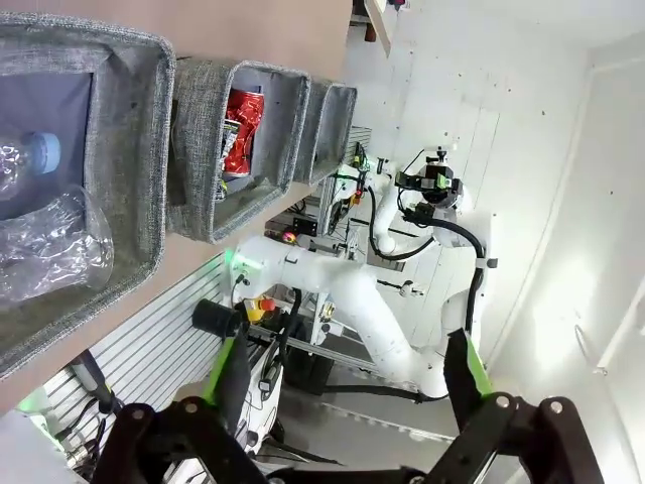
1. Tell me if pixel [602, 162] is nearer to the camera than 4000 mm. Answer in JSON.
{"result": true}
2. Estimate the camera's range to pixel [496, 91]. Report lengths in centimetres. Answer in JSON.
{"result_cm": 295.7}
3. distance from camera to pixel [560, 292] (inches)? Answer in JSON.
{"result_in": 103.9}
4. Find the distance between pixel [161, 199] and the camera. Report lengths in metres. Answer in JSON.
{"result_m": 0.315}
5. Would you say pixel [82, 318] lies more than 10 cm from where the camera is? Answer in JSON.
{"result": true}
